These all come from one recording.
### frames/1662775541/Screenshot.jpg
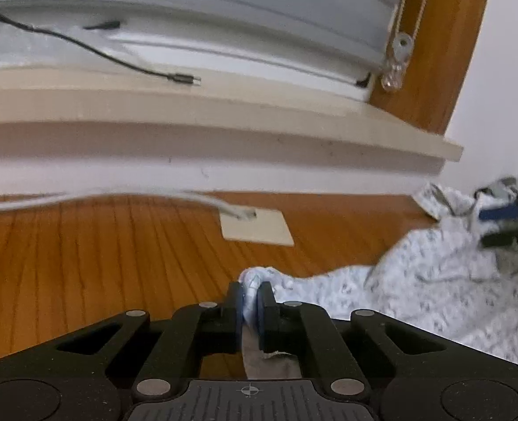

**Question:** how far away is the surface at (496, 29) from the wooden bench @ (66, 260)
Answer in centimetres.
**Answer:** 69.3 centimeters.

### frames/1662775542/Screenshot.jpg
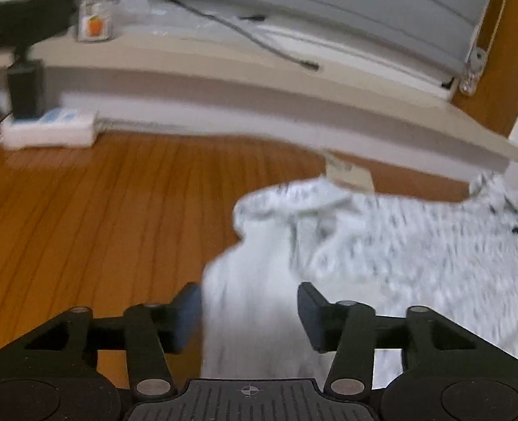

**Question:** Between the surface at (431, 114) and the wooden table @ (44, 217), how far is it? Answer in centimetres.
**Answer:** 47.9 centimeters.

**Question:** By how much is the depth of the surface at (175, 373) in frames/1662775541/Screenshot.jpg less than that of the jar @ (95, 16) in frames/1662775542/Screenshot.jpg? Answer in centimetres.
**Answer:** 22.7 centimeters.

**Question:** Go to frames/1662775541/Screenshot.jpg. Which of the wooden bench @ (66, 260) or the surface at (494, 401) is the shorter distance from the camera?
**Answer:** The surface at (494, 401).

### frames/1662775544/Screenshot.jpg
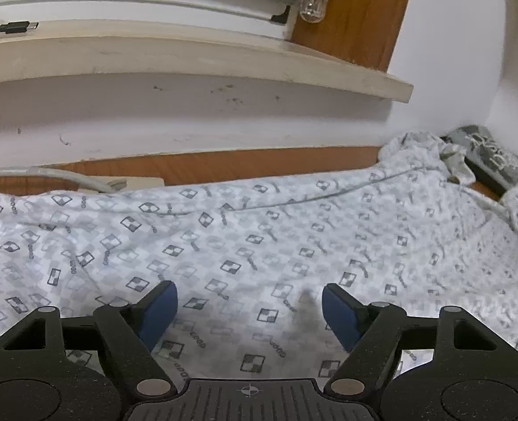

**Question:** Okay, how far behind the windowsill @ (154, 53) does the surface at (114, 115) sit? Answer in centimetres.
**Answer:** 4.8 centimeters.

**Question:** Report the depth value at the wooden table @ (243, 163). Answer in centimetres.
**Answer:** 31.9 centimeters.

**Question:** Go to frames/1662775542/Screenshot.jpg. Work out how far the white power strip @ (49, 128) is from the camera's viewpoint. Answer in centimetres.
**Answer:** 31.2 centimeters.

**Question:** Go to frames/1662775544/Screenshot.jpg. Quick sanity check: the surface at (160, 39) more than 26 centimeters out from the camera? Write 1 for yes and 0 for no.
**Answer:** 0

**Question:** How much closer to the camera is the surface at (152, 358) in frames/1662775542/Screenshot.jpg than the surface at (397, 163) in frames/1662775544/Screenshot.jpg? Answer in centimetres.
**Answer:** 26.0 centimeters.

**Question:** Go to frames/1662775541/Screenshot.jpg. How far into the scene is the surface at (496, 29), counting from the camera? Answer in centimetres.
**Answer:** 40.8 centimeters.

